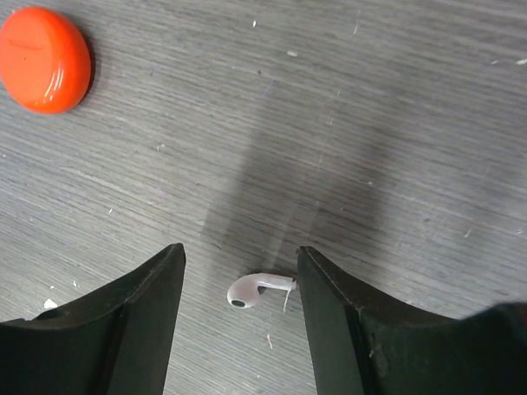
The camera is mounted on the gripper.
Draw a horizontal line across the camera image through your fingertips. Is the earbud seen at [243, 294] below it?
yes
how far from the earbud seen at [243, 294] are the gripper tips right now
2.3 centimeters
